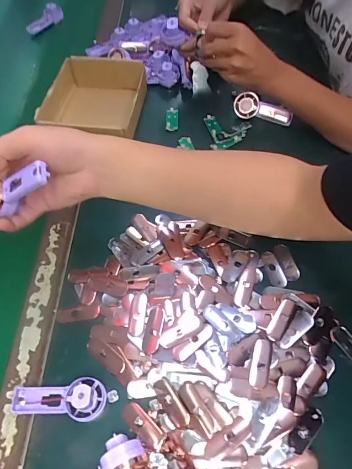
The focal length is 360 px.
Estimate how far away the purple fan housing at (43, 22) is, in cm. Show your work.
Edges: (59, 5), (32, 36)
True size: about 8.4 cm
Size in pixels = sqrt((59 - 32)^2 + (36 - 5)^2) = 41 px
Distance = focal length * true size / size in pixels = 360 * 8.4 / 41 = 73.8 cm
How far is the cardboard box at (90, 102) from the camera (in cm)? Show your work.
Edges: (50, 87), (144, 101)
True size: about 15.1 cm
Size in pixels = sqrt((144 - 50)^2 + (101 - 87)^2) = 95 px
Distance = focal length * true size / size in pixels = 360 * 15.1 / 95 = 57.2 cm
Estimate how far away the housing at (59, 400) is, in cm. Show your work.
Edges: (12, 399), (107, 399)
True size: about 9.7 cm
Size in pixels = 107 - 12 = 95 px
Distance = focal length * true size / size in pixels = 360 * 9.7 / 95 = 36.8 cm
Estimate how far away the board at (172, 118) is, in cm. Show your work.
Edges: (172, 107), (171, 132)
True size: about 4.1 cm
Size in pixels = sqrt((172 - 171)^2 + (132 - 107)^2) = 25 px
Distance = focal length * true size / size in pixels = 360 * 4.1 / 25 = 59.0 cm
